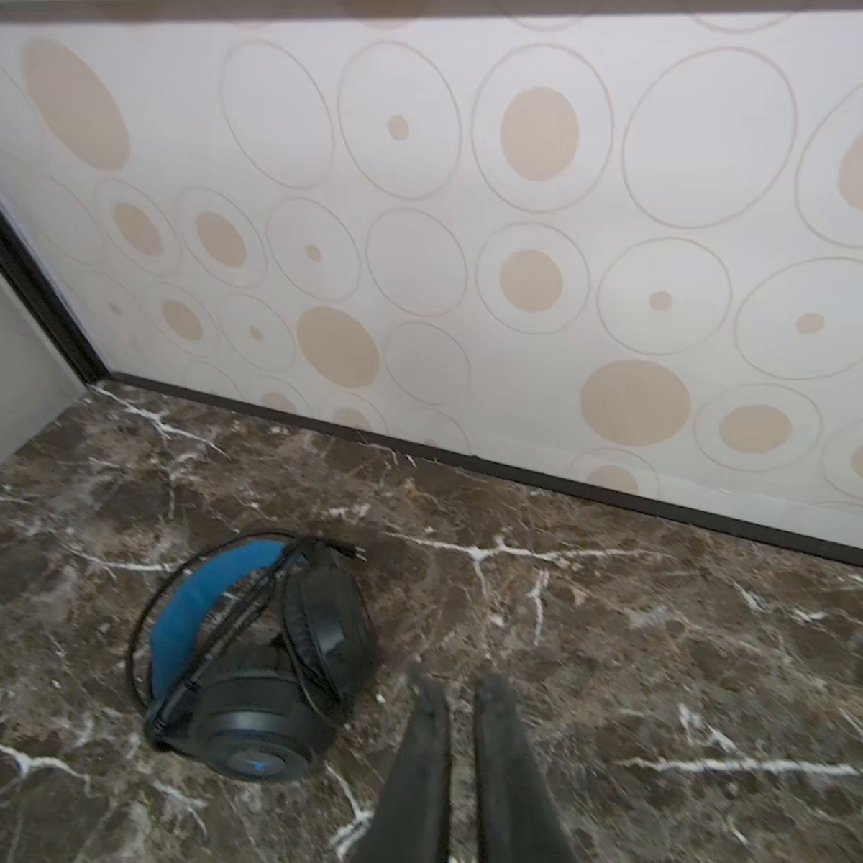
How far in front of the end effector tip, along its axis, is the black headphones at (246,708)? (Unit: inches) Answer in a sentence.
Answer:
The gripper's remaining advance to be level with the black headphones at (246,708) is 5.7 in.
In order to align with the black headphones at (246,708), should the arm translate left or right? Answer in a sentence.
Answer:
To bring the tool in line with the black headphones at (246,708), nudge it left.
